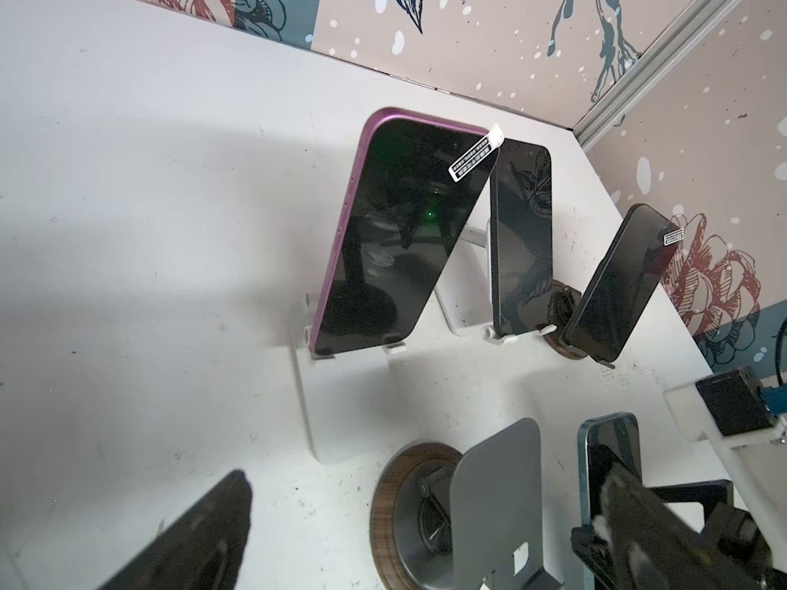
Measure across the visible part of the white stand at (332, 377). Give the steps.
Actual span ≈ 6.6 cm
Endpoints: (300, 384), (389, 366)
Span in pixels = sqrt((389 - 300)^2 + (384 - 366)^2) = 91 px
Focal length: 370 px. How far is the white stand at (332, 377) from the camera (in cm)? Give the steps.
Depth = focal length * actual span / span in pixels = 370 * 6.6 / 91 = 26.8 cm
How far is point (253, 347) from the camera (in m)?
0.248
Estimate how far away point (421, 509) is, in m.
0.243
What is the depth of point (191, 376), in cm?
22.3
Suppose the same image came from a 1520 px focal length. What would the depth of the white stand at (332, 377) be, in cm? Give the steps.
Depth = focal length * actual span / span in pixels = 1520 * 6.6 / 91 = 110.2 cm
